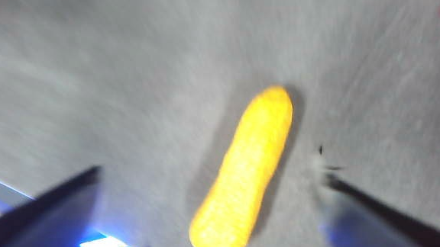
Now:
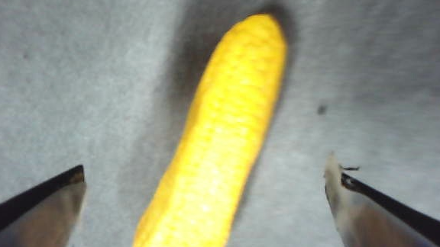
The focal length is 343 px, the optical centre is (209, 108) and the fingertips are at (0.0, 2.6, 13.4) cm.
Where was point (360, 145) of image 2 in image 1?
[348, 173]
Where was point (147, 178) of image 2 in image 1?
[203, 192]
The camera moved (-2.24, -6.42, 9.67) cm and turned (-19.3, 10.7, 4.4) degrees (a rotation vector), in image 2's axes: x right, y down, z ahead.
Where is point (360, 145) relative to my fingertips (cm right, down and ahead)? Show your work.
In image 1: (348, 173)
Lens distortion: small
Without the rotation = (348, 173) rotated by (19.3, -10.7, -4.4) degrees = (277, 48)
Parallax in y = 48 - 145 = -97 px
Pixels from centre = 48 - 108 = -60 px
Depth = (focal length * move down - pixels from centre * move ahead) / parallax = (343 * (-6.42) - (-60) * 9.67) / (-97) = (-2202.06 - (-580.2)) / (-97) = -1621.86 / (-97) = 16.7 cm
Right of the camera = (x - centre x) * depth / focal length = (360 - 209) * 16.7 / 343 = 7.4 cm
Down from the camera = (y - centre y) * depth / focal length = (145 - 108) * 16.7 / 343 = 1.8 cm
Offset = (right, down, depth) - fingertips = (7.4, 1.8, 16.7) - (0.0, 2.6, 13.4) = (7.4, -0.8, 3.3) cm
Between the fingers? no
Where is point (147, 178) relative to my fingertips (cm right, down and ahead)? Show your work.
In image 1: (203, 192)
Lens distortion: small
Without the rotation = (203, 192) rotated by (19.3, -10.7, -4.4) degrees = (140, 78)
Parallax in y = 78 - 178 = -100 px
Pixels from centre = 78 - 108 = -30 px
Depth = (focal length * move down - pixels from centre * move ahead) / parallax = (343 * (-6.42) - (-30) * 9.67) / (-100) = (-2202.06 - (-290.1)) / (-100) = -1911.96 / (-100) = 19.1 cm
Right of the camera = (x - centre x) * depth / focal length = (147 - 209) * 19.1 / 343 = -3.5 cm
Down from the camera = (y - centre y) * depth / focal length = (178 - 108) * 19.1 / 343 = 3.9 cm
Offset = (right, down, depth) - fingertips = (-3.5, 3.9, 19.1) - (0.0, 2.6, 13.4) = (-3.5, 1.3, 5.7) cm
Between the fingers? no
